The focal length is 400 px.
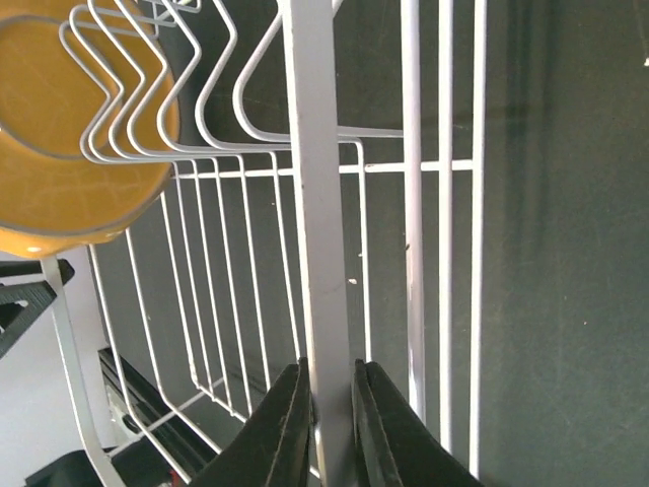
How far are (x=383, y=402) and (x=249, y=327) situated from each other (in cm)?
25.9

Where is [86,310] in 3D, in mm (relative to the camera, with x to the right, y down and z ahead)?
(-435, 123, 731)

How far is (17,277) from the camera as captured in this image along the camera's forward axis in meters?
0.302

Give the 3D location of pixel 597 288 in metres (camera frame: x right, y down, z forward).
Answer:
(0.097, 0.015, 0.138)

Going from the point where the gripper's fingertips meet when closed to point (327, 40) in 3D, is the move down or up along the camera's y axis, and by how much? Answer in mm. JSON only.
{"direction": "up", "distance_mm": 68}

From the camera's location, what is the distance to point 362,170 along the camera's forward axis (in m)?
0.200

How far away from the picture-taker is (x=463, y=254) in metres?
0.171

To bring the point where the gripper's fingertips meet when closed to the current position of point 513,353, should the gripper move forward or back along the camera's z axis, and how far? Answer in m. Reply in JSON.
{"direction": "forward", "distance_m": 0.069}

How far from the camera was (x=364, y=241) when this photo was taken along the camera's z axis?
0.210 metres

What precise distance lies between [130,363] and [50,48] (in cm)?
51.0

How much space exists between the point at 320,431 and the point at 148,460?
52.5 centimetres

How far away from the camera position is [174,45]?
30.5cm

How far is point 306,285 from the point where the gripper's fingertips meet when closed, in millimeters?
34

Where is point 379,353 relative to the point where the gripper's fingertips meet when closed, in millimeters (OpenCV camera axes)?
(30, 27, 124)

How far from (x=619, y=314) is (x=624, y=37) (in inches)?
3.49

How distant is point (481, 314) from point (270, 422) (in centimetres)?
13.3

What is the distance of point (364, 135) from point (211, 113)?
0.523 feet

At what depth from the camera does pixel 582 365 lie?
0.146 meters

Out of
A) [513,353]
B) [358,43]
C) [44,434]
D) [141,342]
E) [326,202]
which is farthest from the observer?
[44,434]

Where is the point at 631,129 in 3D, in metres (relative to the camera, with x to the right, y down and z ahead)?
(0.097, -0.036, 0.122)

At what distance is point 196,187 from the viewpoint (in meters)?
0.331

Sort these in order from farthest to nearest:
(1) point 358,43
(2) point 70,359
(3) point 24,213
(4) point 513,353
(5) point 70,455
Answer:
(5) point 70,455, (2) point 70,359, (3) point 24,213, (1) point 358,43, (4) point 513,353

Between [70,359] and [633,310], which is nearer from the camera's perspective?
[633,310]

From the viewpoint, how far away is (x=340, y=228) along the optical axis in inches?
2.94

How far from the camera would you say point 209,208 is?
322 millimetres

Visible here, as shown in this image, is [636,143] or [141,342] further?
[141,342]

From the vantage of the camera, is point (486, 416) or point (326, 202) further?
point (486, 416)
